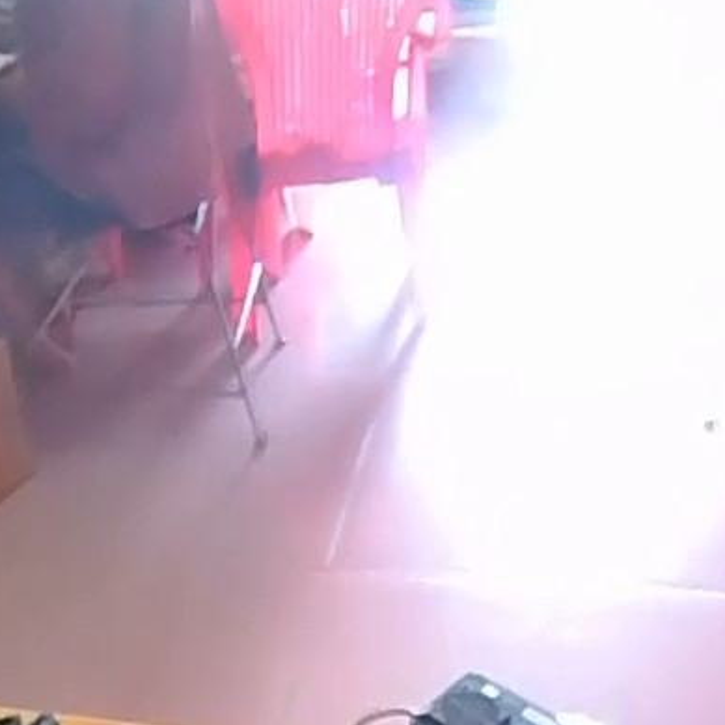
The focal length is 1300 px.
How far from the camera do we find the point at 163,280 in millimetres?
2454

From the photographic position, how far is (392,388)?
86.26 inches

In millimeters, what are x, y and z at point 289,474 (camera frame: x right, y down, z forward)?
(-115, 177, 2035)

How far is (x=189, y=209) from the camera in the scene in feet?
6.724

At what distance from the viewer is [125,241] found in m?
2.373

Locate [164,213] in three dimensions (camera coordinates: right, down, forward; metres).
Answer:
(-0.303, -0.228, 1.980)

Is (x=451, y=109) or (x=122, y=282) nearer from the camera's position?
(x=122, y=282)

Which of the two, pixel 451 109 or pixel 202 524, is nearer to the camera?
pixel 202 524

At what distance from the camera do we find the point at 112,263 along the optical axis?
2418 mm

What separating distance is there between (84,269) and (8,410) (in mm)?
750

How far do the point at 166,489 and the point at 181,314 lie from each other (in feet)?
1.200

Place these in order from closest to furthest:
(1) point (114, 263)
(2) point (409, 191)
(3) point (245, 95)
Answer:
(3) point (245, 95) < (1) point (114, 263) < (2) point (409, 191)

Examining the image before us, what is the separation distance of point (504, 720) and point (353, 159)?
163.6 centimetres

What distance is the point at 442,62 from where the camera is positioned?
2.700 m

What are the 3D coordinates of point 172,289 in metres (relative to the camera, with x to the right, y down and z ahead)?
(-0.360, -0.138, 2.443)

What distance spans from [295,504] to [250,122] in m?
0.610

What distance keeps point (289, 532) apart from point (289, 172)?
624mm

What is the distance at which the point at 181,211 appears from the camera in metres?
1.999

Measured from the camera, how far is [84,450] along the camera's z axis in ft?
5.710

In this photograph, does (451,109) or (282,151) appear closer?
(282,151)

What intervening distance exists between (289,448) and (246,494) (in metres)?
0.102

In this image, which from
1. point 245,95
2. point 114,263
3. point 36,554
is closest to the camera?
point 36,554

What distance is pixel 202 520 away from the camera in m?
1.946
